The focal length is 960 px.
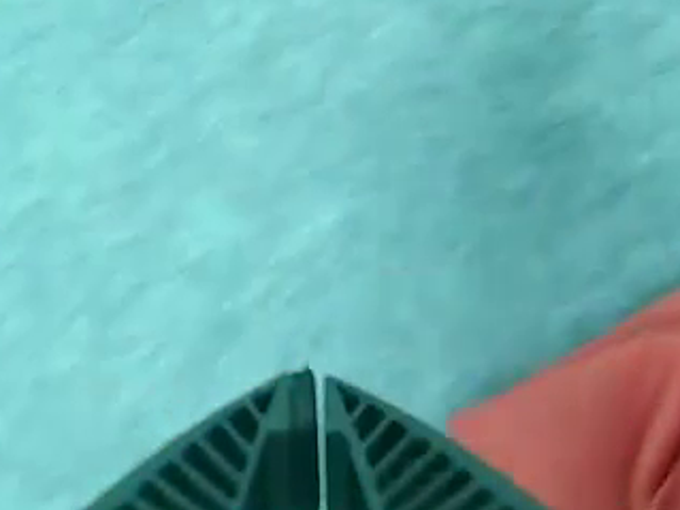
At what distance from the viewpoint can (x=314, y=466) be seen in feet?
0.40

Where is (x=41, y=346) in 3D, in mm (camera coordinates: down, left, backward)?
(32, 106, -346)

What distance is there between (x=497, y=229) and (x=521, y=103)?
0.05 m

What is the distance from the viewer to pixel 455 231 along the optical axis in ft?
1.09

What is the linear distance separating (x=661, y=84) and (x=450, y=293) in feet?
0.34

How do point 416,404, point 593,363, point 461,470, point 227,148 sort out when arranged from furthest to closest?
point 227,148
point 416,404
point 593,363
point 461,470

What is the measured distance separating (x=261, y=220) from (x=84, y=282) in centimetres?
6.8

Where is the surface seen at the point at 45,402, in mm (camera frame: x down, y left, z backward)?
(51, 102, -341)

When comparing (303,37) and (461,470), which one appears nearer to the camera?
(461,470)

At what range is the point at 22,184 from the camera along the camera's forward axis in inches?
14.38

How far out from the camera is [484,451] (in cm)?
29.8

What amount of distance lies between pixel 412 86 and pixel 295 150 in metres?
0.05

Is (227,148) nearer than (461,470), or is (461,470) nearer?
(461,470)

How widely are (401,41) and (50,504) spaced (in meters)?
0.20

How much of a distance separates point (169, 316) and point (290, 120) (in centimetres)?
8.4

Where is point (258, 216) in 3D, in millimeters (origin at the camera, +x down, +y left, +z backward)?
(-14, 29, -346)

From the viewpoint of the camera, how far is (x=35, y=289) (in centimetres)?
35.3

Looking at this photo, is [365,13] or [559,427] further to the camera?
[365,13]

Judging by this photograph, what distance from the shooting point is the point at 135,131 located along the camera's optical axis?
1.193ft

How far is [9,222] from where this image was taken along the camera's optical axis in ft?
1.19

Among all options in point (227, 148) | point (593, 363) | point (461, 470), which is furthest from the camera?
point (227, 148)

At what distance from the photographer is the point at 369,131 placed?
0.35m

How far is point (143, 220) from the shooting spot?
353 mm
